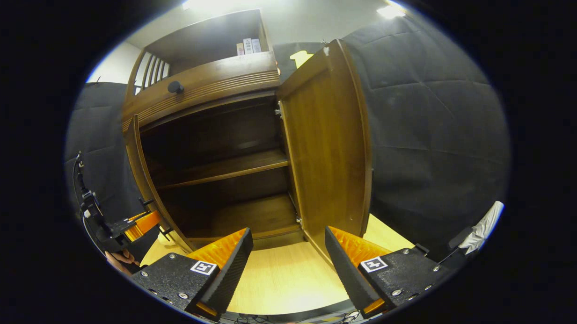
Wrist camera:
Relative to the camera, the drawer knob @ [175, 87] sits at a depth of 24.3 cm.
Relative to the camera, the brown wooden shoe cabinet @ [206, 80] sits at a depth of 27.8 cm.
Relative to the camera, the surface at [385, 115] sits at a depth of 64.1 cm.
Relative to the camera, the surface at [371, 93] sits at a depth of 68.9 cm.
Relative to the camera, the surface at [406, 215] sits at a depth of 56.7 cm.
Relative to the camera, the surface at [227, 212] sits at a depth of 65.6 cm.
